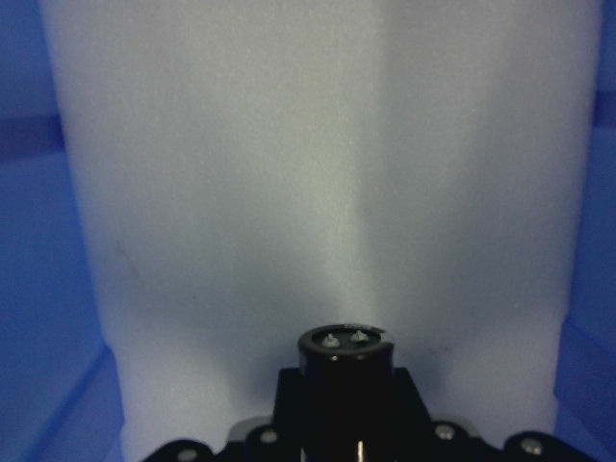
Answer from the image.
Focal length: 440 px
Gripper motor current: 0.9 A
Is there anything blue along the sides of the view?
Yes, there are blue surfaces on both the left and right.
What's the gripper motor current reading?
The gripper motor current is 0.9 A.
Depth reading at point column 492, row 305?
0.175 metres
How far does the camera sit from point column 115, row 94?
0.149 metres
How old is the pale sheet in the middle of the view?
Can't tell its age from the photo.
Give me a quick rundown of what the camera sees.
The view looks down on a pale, whitish sheet with blue surfaces on the left and right. A black cylindrical part with two small silvery bumps on its end sticks up at the bottom centre, with dark gripper hardware around it.
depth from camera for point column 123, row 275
0.167 metres
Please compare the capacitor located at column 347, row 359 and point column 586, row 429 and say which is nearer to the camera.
the capacitor located at column 347, row 359
